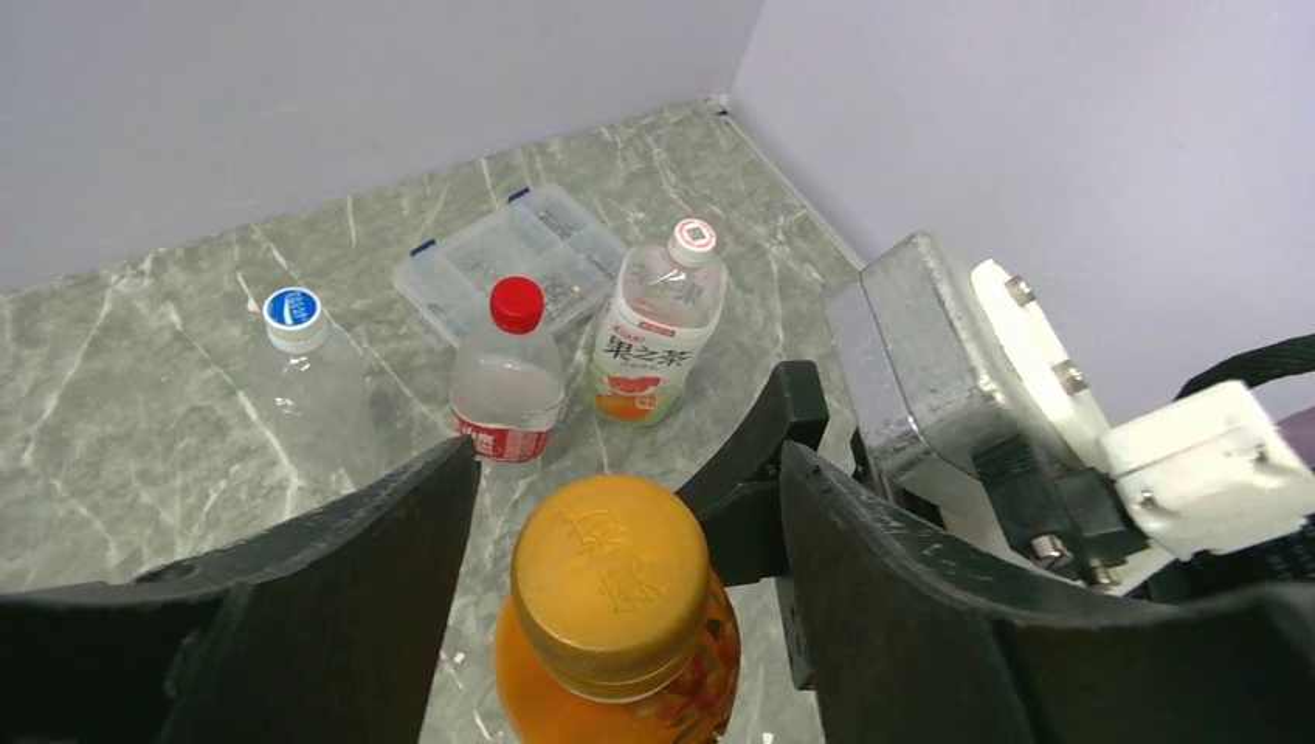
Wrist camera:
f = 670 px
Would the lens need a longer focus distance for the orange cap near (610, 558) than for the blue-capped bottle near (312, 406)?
no
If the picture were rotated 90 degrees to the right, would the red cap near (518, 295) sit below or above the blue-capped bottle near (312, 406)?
below
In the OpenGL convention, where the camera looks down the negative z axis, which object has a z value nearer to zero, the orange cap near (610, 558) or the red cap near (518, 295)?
the orange cap
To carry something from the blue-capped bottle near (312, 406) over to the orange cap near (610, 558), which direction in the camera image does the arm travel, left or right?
right
